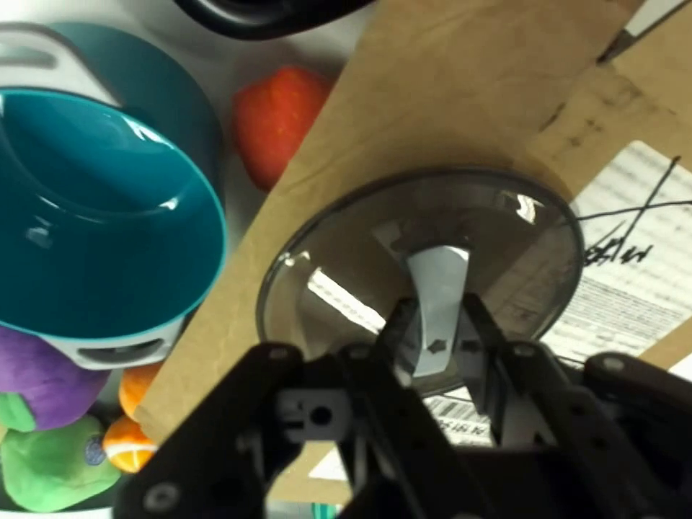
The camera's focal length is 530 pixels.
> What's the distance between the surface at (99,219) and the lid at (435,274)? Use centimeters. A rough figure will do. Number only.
19
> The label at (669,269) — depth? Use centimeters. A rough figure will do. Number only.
20
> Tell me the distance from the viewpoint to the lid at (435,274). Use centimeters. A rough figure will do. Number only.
16
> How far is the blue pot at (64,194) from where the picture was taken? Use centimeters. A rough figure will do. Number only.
26
